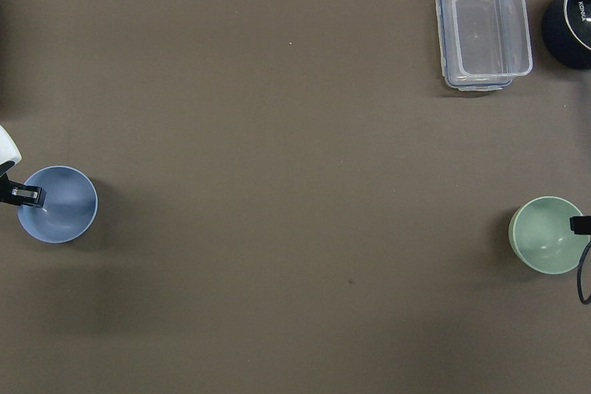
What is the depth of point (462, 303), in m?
0.828
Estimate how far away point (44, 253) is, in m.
0.837
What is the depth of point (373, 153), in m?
0.858
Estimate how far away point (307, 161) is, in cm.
86.1
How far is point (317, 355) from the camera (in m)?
0.817
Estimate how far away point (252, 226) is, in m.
0.844
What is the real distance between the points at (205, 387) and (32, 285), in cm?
36.5
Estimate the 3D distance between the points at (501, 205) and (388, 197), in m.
0.210
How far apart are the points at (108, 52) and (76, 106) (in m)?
0.121
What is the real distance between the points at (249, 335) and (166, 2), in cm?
65.1
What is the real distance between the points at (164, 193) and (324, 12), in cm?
46.4
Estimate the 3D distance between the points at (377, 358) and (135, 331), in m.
0.438
